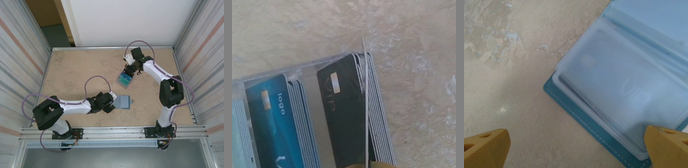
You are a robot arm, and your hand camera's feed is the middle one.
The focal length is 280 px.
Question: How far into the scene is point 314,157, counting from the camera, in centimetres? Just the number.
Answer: 14.2

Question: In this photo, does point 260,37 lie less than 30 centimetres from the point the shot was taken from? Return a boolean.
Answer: True

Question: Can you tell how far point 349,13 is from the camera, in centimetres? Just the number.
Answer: 21.2

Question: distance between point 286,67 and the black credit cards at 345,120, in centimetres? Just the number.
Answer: 8.7

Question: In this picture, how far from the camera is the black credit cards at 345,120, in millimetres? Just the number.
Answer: 141

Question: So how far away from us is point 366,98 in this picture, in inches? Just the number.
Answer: 4.8

